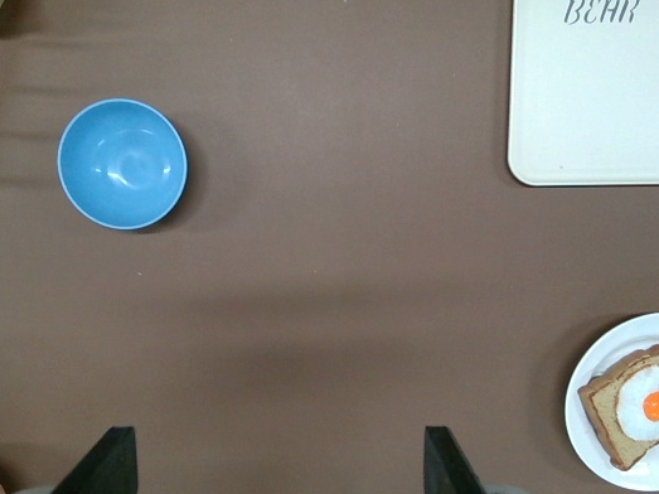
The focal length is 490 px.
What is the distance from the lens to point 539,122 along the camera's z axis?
0.563 meters

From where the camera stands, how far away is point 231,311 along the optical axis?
0.573 metres

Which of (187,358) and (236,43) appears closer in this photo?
(236,43)

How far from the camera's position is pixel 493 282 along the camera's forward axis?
58.3 centimetres

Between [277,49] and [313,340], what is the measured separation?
1.100 ft

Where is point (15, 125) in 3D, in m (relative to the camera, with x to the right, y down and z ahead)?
(-0.355, -0.138, 0.537)

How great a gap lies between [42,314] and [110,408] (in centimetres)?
14.0

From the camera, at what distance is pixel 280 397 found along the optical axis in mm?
587

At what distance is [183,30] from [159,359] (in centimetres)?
37.9

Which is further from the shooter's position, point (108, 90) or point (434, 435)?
point (108, 90)

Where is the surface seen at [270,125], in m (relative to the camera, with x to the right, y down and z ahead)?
(-0.067, -0.137, 0.550)

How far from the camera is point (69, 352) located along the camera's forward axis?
571 mm

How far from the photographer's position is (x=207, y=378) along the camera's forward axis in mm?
581

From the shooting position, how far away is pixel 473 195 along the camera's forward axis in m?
0.570

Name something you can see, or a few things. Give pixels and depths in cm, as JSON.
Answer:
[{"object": "blue bowl", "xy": [122, 165], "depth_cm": 53.4}]

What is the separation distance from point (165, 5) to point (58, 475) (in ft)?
1.887

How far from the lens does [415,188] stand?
0.566 m

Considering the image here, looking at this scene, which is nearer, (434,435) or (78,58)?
(434,435)
